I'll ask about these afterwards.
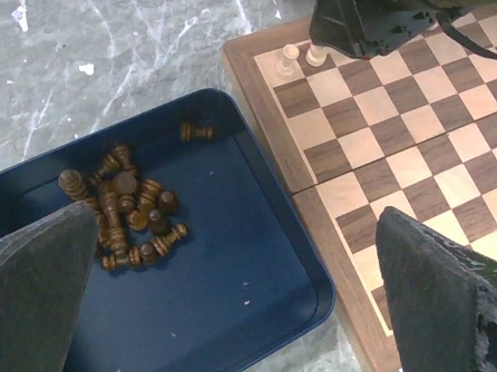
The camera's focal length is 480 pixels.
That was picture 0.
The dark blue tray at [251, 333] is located 233 mm from the end effector's fingertips.
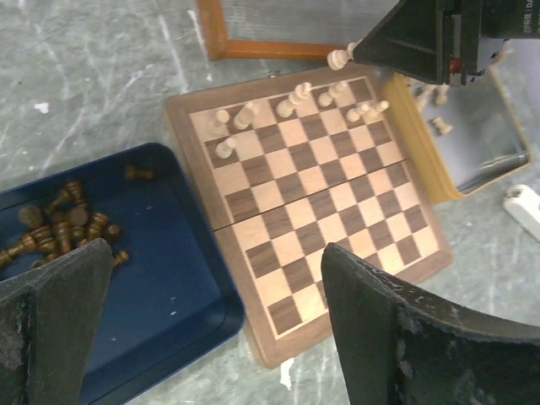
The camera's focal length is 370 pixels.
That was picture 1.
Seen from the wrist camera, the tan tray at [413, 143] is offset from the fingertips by 239 mm right.
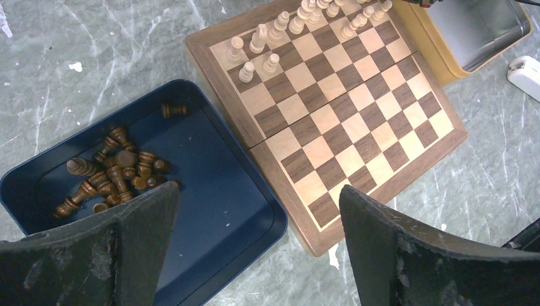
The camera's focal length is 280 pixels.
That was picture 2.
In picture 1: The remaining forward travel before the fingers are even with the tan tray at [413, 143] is 275 mm.
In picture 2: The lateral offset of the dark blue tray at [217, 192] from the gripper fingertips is 53 mm left.
